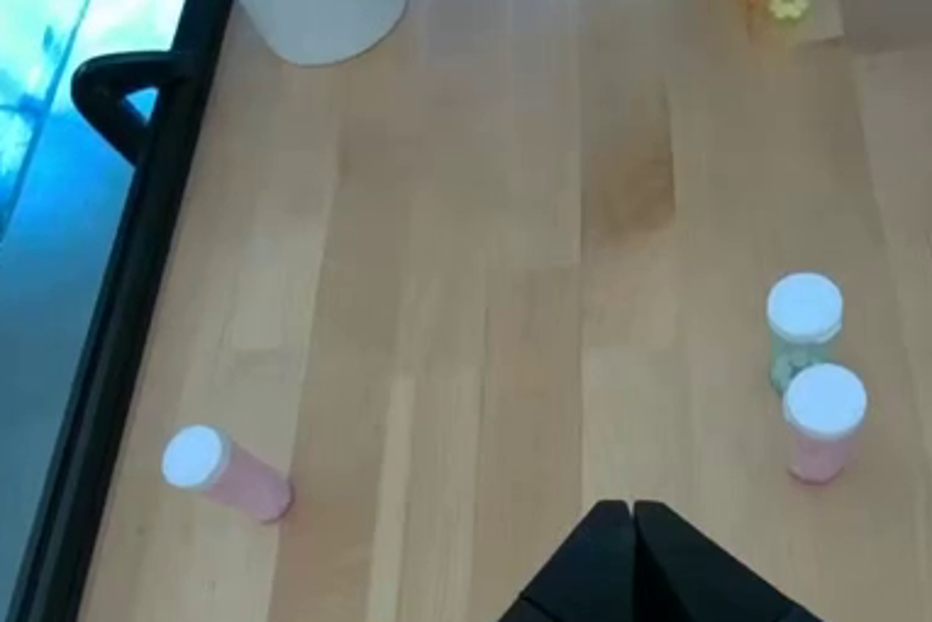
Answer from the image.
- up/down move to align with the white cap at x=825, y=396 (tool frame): Down by 34 millimetres
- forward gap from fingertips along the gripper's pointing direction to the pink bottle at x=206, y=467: 188 millimetres
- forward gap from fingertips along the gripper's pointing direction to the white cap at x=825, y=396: 159 millimetres
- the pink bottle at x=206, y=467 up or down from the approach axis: Down
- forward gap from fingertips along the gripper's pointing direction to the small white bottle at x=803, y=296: 186 millimetres
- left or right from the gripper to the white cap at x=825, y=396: Right
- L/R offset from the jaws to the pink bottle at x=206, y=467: Left by 151 millimetres
